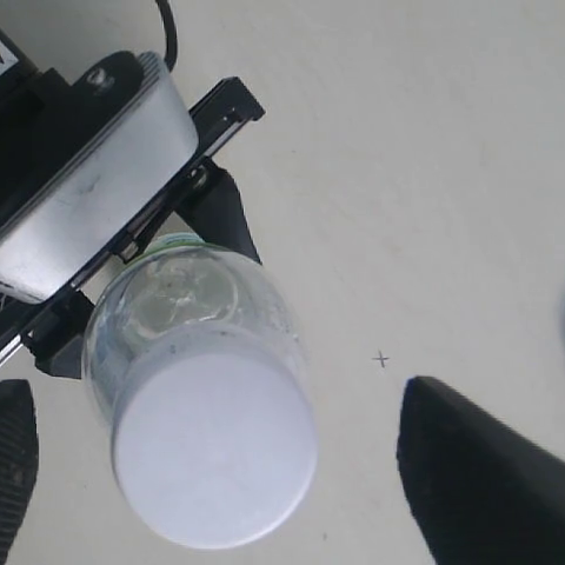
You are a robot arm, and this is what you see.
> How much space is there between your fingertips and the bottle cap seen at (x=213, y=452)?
About 0.3 in.
